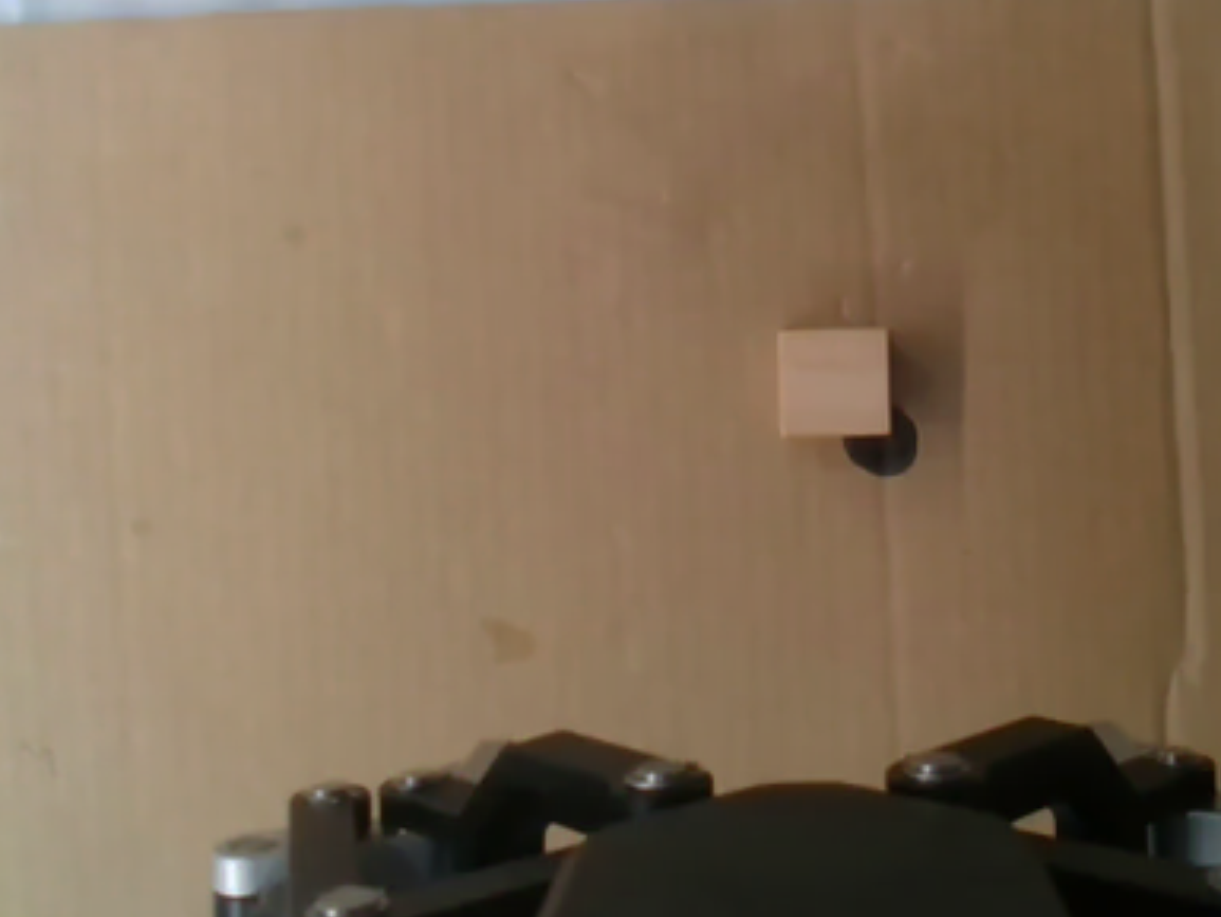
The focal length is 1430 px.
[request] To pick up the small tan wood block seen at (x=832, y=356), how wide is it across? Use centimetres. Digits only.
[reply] 3
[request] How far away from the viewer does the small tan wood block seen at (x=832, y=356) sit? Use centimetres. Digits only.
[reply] 39
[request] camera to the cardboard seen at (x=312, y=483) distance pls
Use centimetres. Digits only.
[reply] 41
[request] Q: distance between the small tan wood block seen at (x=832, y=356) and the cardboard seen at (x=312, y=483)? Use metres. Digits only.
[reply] 0.16
